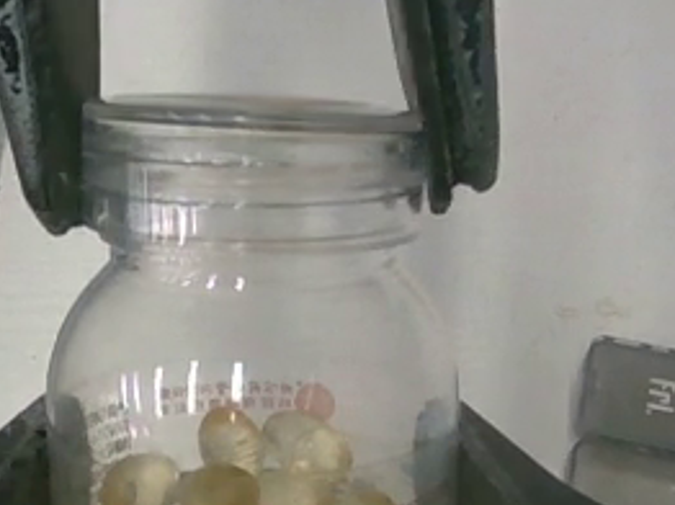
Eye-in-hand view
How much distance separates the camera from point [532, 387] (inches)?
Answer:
Point [532, 387] is at a depth of 11.9 in.
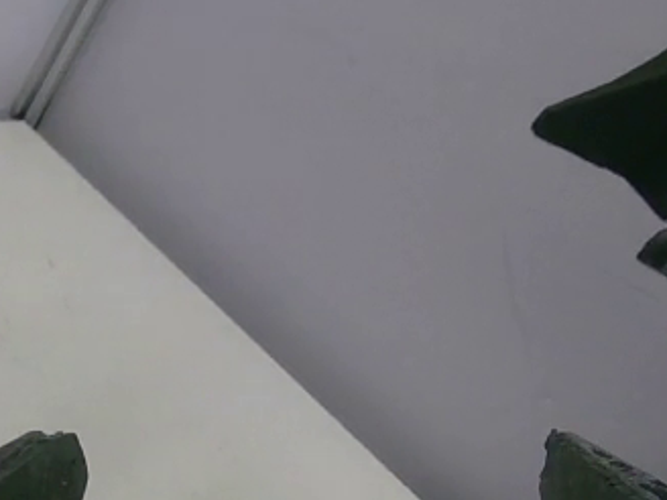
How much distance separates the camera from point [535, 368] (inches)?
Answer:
Point [535, 368] is at a depth of 32.3 in.
